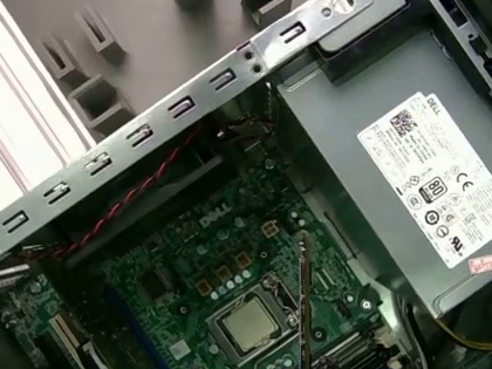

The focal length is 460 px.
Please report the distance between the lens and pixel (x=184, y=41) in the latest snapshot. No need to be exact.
15 inches.
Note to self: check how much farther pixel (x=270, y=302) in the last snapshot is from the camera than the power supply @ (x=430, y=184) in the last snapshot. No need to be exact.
5 inches.
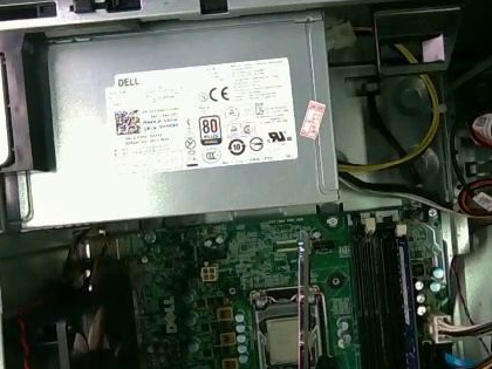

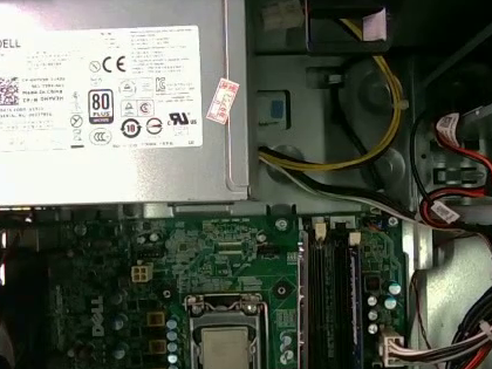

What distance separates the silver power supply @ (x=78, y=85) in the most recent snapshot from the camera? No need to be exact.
7 inches.
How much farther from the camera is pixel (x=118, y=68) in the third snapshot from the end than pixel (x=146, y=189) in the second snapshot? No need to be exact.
7 inches.
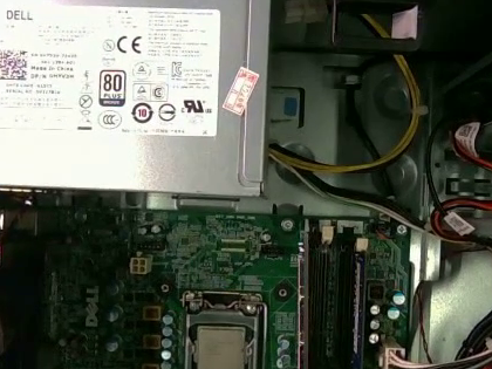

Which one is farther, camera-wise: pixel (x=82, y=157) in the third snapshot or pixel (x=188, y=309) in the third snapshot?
Pixel (x=188, y=309) in the third snapshot.
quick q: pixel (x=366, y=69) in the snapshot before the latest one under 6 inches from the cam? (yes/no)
No.
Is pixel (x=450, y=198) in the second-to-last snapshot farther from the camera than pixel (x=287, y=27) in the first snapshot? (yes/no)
Yes.
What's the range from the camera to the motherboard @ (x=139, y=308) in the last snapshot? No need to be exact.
12 inches.
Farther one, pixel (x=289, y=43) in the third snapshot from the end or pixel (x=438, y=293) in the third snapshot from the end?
Pixel (x=438, y=293) in the third snapshot from the end.
